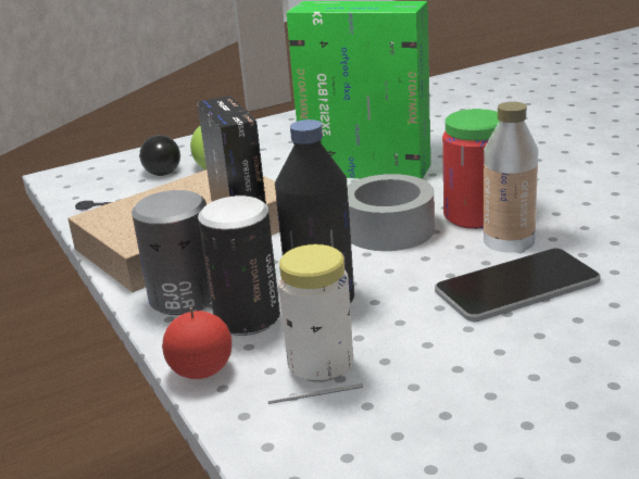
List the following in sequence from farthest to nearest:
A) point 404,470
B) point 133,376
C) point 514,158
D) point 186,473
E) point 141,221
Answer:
point 133,376
point 186,473
point 514,158
point 141,221
point 404,470

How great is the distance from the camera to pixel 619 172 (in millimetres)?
1133

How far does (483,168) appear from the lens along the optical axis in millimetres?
980

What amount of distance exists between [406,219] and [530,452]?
35.5cm

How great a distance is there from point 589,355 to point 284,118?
0.760 meters

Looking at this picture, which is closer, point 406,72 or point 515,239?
point 515,239

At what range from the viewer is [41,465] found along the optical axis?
2061mm

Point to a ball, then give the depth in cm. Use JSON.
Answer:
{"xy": [160, 155], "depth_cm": 120.4}

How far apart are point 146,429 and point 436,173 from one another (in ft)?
4.128

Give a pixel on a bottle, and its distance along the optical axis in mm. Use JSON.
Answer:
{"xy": [313, 197], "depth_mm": 822}

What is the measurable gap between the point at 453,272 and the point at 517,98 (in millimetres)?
580

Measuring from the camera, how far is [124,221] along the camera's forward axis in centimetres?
101.2

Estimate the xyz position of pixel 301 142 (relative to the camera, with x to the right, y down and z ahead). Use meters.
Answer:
(-0.017, -0.090, 0.820)

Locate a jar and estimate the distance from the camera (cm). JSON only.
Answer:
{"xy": [315, 312], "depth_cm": 74.0}

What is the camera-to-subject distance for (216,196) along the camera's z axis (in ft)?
3.068

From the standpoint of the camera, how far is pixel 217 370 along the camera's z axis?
78.6cm

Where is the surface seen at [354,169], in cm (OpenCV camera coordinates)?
(4.7, -9.2, 117.3)

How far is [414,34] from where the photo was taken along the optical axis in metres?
1.062

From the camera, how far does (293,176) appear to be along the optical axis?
82.7 cm
